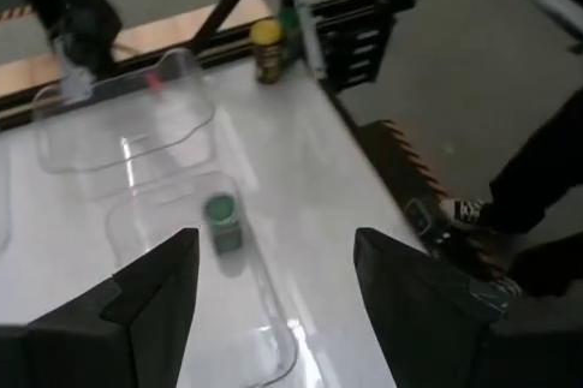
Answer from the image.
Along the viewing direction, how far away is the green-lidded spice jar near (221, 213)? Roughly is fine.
Maybe 19 inches.
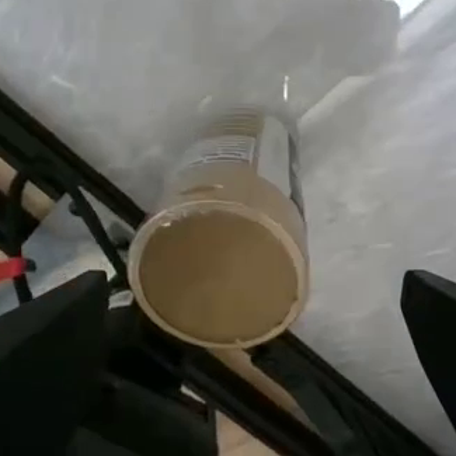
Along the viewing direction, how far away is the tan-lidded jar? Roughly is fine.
Maybe 6 inches.
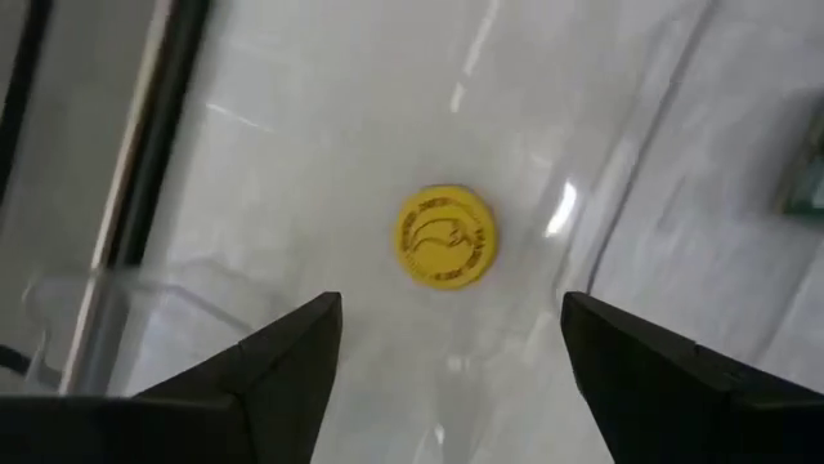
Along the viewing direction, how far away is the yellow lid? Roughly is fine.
Maybe 7 inches.
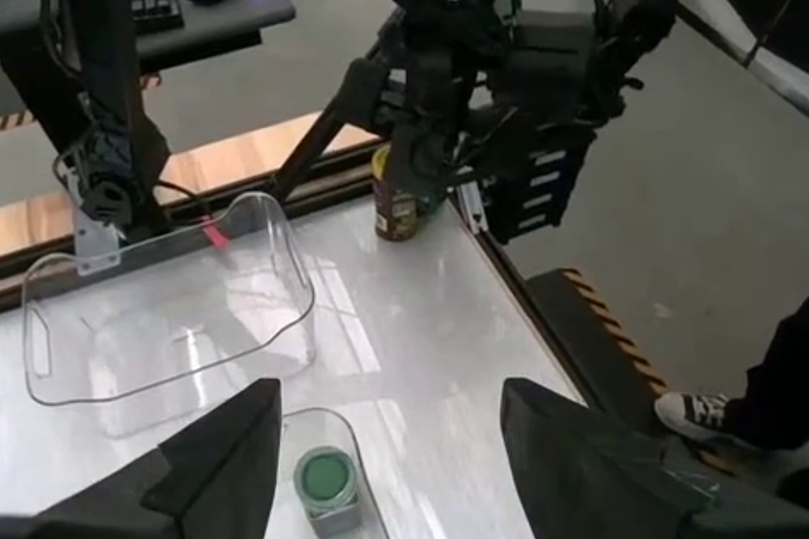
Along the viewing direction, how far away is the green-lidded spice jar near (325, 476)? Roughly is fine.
Maybe 15 inches.
